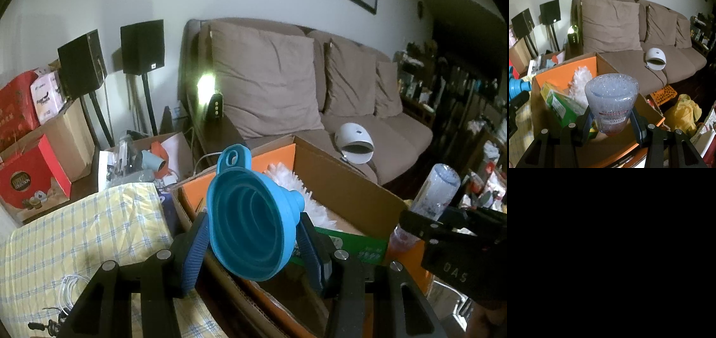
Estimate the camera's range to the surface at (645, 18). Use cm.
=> 81.9
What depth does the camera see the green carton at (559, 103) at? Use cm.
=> 17.1
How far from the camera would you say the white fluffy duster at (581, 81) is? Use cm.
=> 27.2
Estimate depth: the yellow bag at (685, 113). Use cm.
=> 48.4
